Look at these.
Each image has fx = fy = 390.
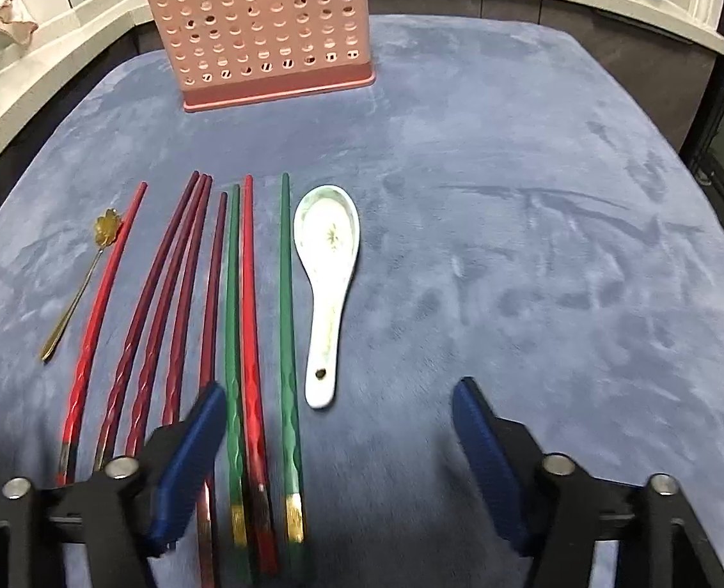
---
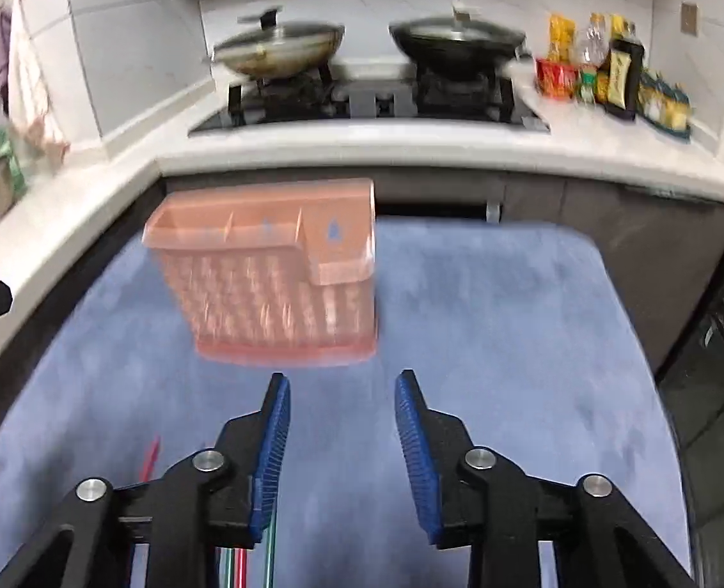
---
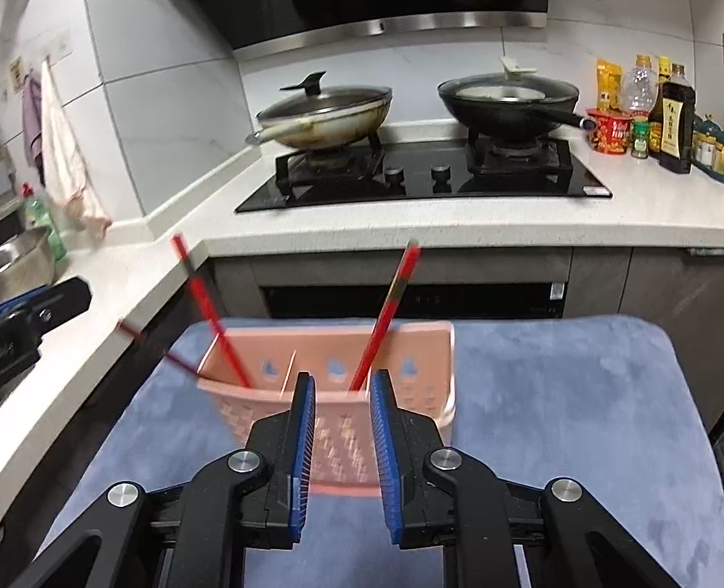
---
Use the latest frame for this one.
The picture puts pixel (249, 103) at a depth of forty-four inches.
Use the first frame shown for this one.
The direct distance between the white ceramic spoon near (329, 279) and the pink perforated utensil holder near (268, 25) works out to nine inches.
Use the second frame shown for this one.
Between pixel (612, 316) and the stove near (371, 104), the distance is twenty-six inches.
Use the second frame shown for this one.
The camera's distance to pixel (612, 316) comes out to fifteen inches.
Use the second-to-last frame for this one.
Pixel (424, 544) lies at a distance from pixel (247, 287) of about ten inches.
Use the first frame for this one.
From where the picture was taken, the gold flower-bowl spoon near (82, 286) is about nine inches away.
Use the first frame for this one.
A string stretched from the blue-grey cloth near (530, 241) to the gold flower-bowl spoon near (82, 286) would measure twelve inches.
